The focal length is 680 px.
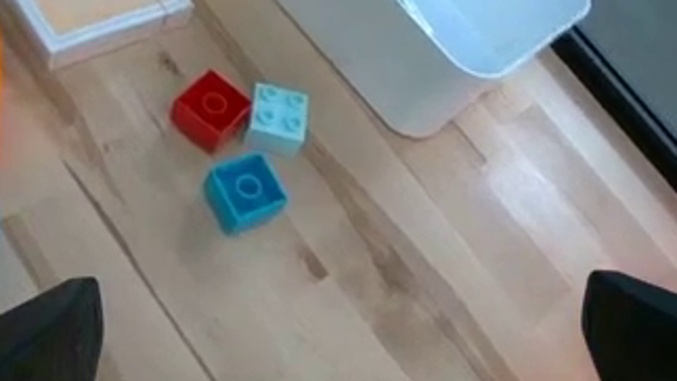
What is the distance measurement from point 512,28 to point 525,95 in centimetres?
4.9

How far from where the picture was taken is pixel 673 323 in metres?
0.09

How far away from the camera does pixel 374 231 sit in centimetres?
39.7

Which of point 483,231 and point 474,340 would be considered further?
point 483,231

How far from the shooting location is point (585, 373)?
1.342ft

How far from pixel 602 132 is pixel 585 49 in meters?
0.06

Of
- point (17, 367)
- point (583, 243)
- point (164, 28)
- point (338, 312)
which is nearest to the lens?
point (17, 367)

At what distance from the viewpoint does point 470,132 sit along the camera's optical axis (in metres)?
0.46

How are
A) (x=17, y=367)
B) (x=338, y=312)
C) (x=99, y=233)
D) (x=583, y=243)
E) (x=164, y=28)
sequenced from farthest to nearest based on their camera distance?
(x=583, y=243), (x=164, y=28), (x=338, y=312), (x=99, y=233), (x=17, y=367)

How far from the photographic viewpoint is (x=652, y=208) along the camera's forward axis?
0.49 m

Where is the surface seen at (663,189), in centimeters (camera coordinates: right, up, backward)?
(23.4, 0.1, -50.6)

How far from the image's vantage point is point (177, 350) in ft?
1.06

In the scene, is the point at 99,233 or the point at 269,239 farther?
the point at 269,239

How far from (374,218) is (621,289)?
0.30 m

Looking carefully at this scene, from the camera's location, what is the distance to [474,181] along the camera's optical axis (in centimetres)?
44.3

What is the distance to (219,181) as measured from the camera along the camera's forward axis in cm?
34.8

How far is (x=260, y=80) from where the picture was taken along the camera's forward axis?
41.4 cm

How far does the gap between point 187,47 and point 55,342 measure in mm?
341

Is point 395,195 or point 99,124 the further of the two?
point 395,195

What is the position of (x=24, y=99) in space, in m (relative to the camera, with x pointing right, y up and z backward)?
(-0.166, 0.048, -0.352)

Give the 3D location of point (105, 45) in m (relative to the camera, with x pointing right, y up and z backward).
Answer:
(-0.131, 0.082, -0.377)

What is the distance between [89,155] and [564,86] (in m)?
0.35

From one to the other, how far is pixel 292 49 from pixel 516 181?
0.17 meters
